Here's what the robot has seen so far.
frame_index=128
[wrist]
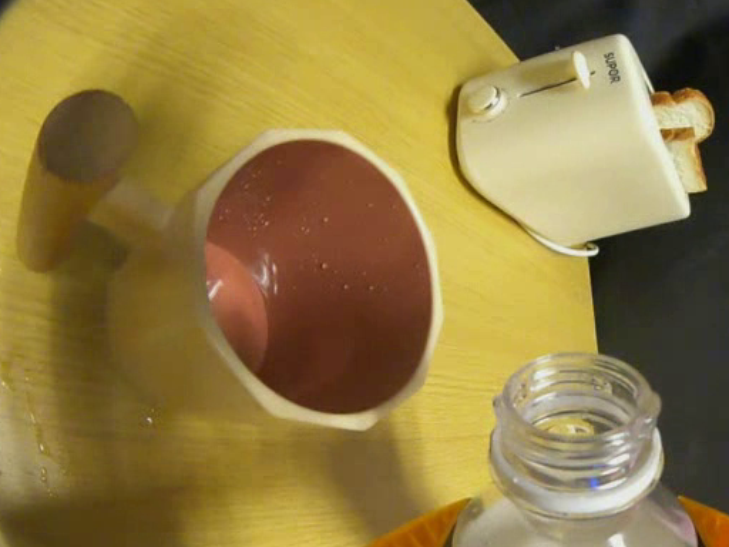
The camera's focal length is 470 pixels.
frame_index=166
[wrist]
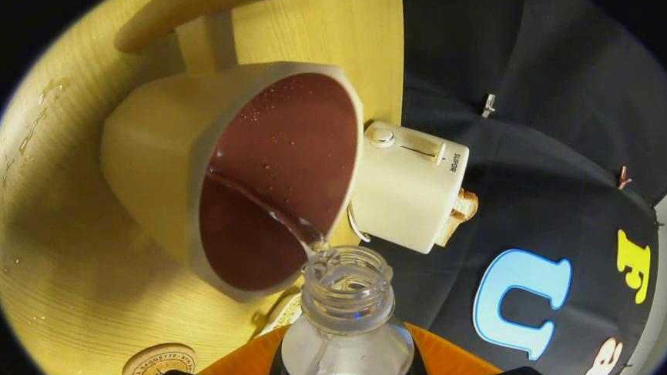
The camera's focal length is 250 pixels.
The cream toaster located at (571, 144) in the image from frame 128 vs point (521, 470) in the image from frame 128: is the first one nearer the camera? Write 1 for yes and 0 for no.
0
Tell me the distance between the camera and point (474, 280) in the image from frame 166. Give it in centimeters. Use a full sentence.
Point (474, 280) in the image from frame 166 sits about 51.1 cm away.
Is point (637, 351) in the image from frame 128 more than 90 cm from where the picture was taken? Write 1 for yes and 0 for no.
0
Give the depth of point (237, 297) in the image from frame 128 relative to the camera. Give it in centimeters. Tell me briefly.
Roughly 19.7 cm from the viewpoint.
